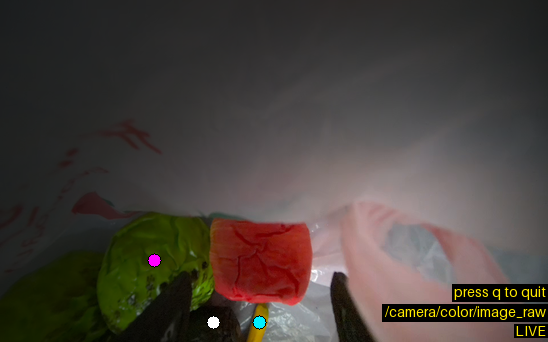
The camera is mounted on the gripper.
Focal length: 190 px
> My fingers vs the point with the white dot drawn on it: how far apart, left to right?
3.7 centimetres to the left.
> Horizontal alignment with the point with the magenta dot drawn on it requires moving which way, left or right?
Left, judging by the image.
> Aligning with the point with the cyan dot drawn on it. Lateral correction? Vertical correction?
Correction is 0.5 centimetres to the left and 8.2 centimetres down.
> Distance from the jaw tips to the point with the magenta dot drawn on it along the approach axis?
1.5 centimetres from the fingertips.
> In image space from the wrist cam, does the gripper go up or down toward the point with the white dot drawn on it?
Direction: down.
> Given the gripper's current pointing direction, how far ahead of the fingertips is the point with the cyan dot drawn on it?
2.4 centimetres ahead.
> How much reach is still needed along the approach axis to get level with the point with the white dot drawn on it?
1.5 centimetres or so.
